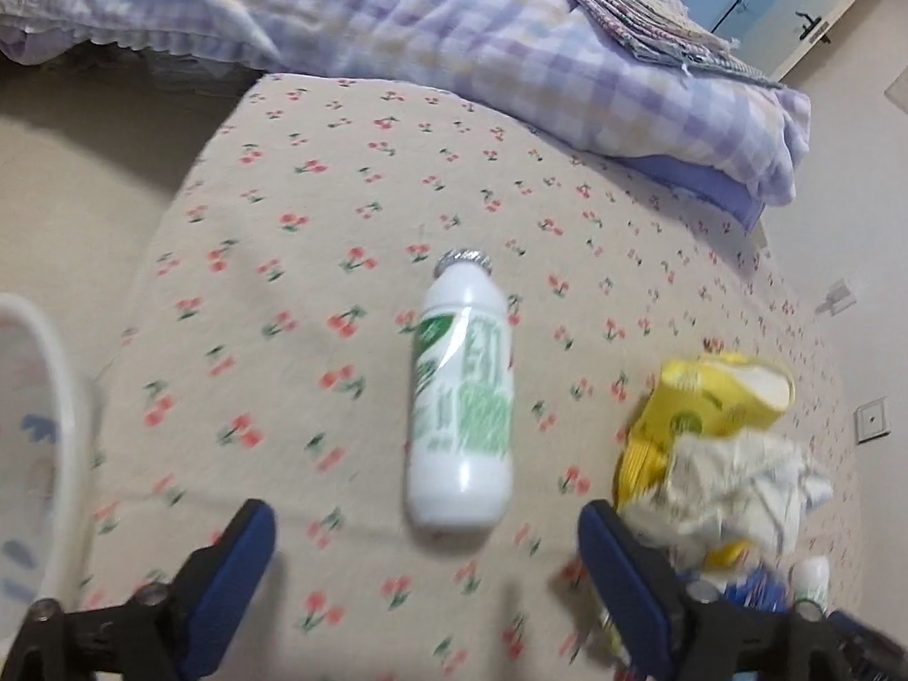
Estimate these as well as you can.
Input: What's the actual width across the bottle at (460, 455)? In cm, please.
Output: 3.8 cm
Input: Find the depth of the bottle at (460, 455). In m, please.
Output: 0.145 m
